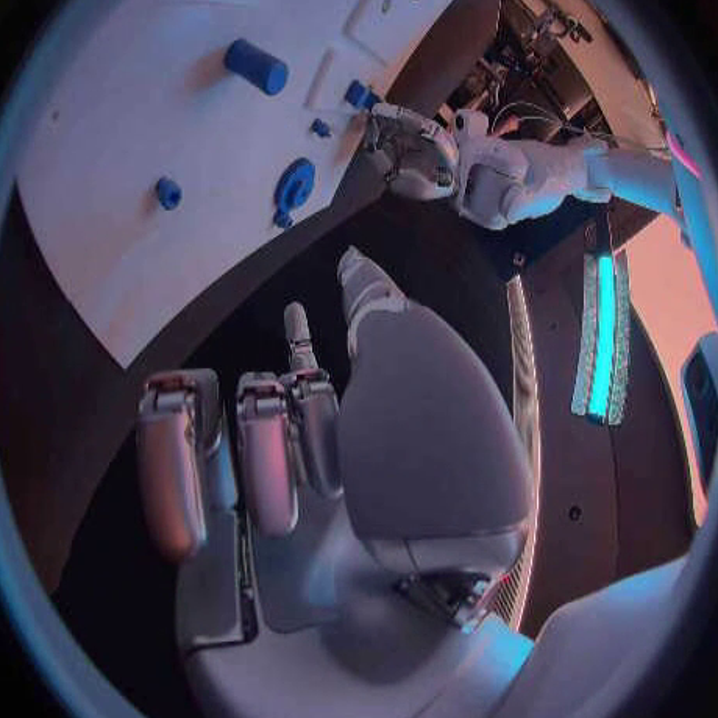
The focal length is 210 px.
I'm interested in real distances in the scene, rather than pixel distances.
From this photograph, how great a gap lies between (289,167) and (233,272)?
0.141 metres

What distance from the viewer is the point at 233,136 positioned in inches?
3.99

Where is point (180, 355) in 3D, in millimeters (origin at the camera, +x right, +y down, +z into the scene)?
(-253, -3, 233)

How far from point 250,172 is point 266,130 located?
0.036 metres

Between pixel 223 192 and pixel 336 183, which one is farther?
pixel 336 183

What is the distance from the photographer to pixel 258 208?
19.5 centimetres

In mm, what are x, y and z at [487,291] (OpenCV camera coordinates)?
(1243, -517, 1770)

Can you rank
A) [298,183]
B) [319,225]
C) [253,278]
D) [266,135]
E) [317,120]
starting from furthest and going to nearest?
[319,225], [253,278], [298,183], [317,120], [266,135]

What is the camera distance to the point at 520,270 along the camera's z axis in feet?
6.732

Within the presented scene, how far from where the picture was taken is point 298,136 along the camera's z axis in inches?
6.42

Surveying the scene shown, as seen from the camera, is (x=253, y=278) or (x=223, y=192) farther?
(x=253, y=278)

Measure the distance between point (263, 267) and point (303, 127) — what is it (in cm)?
21.5

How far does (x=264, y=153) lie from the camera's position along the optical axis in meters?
0.144

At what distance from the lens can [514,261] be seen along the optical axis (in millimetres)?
2047

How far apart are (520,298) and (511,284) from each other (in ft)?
0.911

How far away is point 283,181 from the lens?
0.633 feet

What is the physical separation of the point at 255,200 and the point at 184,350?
19.7 centimetres

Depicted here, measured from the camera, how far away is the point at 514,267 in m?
2.064

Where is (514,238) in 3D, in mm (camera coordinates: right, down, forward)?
(1881, -1151, 1972)

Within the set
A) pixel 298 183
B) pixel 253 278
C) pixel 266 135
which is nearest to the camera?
pixel 266 135

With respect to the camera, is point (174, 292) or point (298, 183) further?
point (298, 183)

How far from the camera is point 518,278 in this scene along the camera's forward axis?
2.074 m

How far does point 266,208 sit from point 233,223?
49mm
